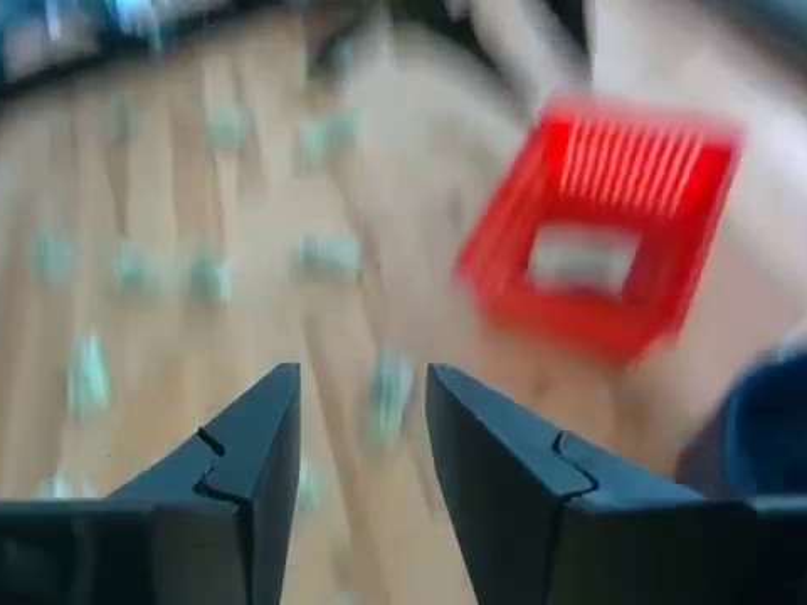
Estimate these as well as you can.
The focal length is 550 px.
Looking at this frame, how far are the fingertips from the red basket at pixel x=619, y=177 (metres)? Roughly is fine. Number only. 0.33
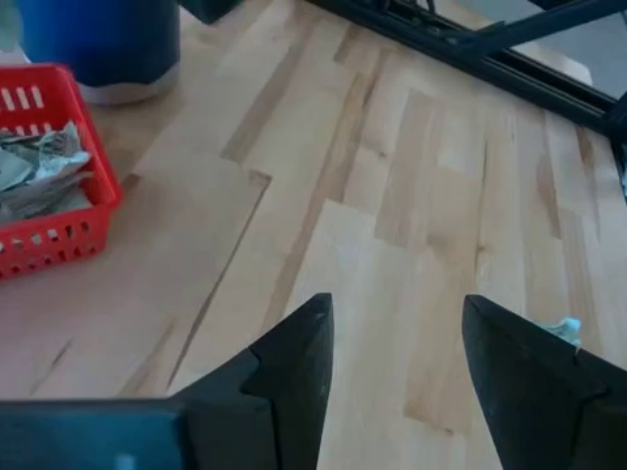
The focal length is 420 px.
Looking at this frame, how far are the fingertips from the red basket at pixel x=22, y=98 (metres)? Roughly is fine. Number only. 0.27
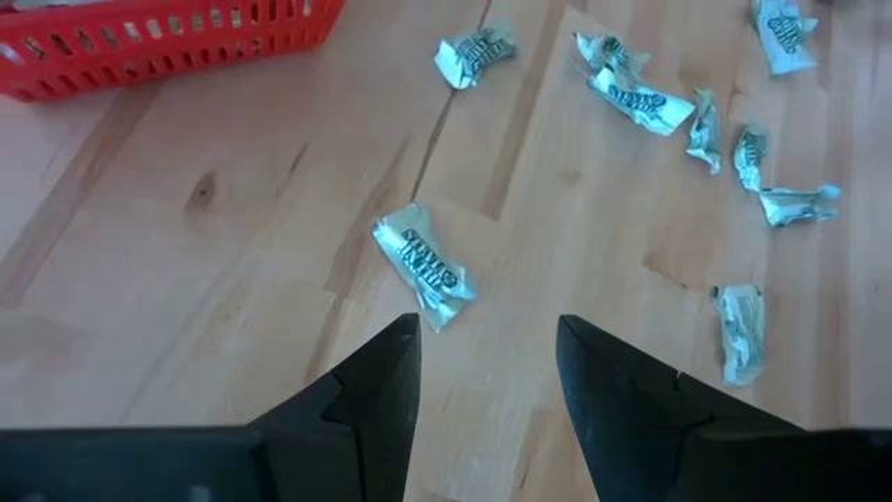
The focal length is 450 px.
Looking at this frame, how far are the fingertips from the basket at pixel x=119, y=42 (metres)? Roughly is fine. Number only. 0.16
